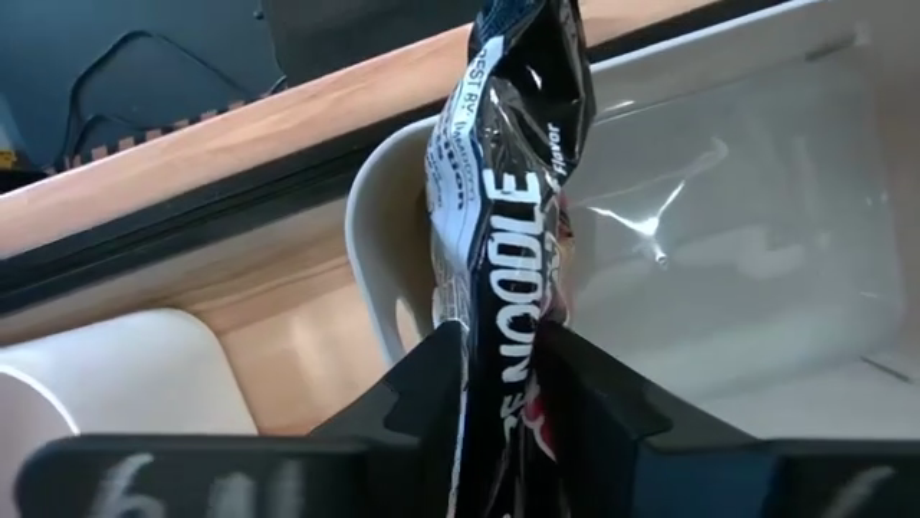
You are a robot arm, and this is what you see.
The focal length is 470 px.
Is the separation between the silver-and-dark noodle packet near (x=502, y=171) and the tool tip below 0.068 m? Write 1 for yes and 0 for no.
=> 1
